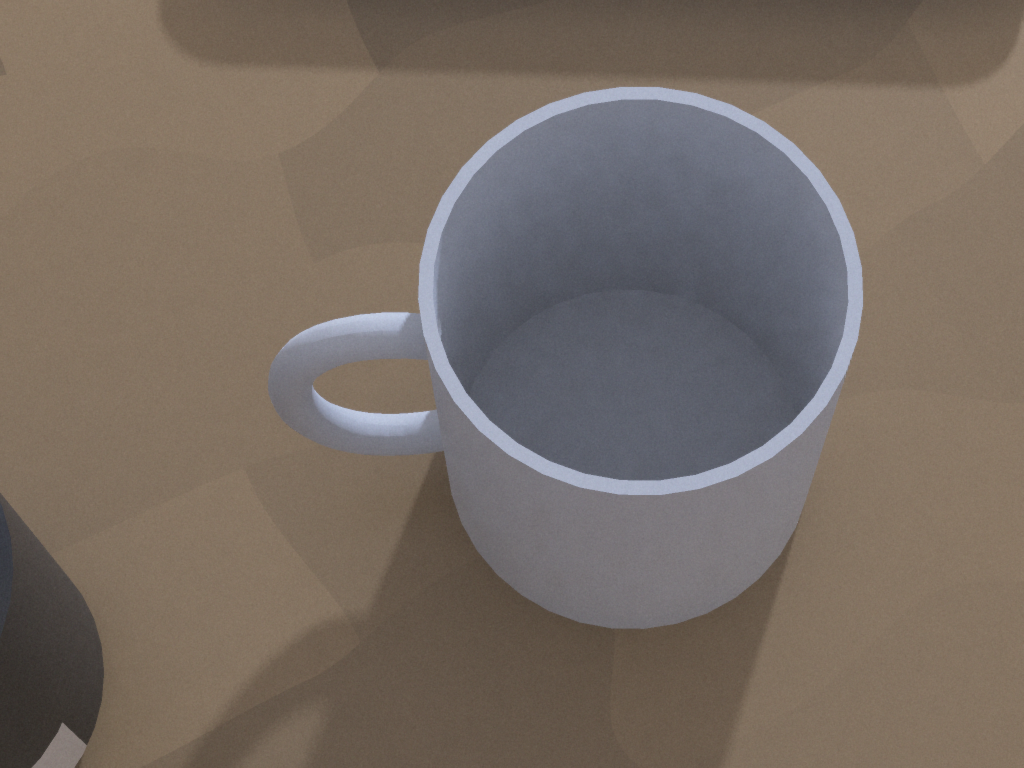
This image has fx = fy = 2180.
Pick the farther one: the spot at (554, 434) or the spot at (575, 547). Use a full sentence.
From the camera's viewpoint, the farther of the spot at (554, 434) and the spot at (575, 547) is the spot at (554, 434).
Pick the farther one: the spot at (768, 471) or the spot at (869, 32). Use a full sentence.
From the camera's viewpoint, the farther of the spot at (768, 471) and the spot at (869, 32) is the spot at (869, 32).
Say the depth of the mug at (616, 352). Round it. Use a full sentence.
The mug at (616, 352) appears at a camera distance of 55 centimeters.
Guess how far the spot at (722, 232) is from the lens. Round it. Use a full sentence.
Measured from the camera, the spot at (722, 232) is 51 centimeters away.
Distance of the mug at (616, 352) relative to the spot at (869, 32)? Round it. Use a full sentence.
A string stretched from the spot at (869, 32) to the mug at (616, 352) would measure 12 centimeters.
For this image, determine the depth of the spot at (219, 722). Round it. Use a full sentence.
By my estimate, the spot at (219, 722) is 52 centimeters from the camera.
From this vantage point, how far off is the spot at (811, 362)? Round it. Use a full sentence.
From the viewpoint of this photo, the spot at (811, 362) is 50 centimeters away.
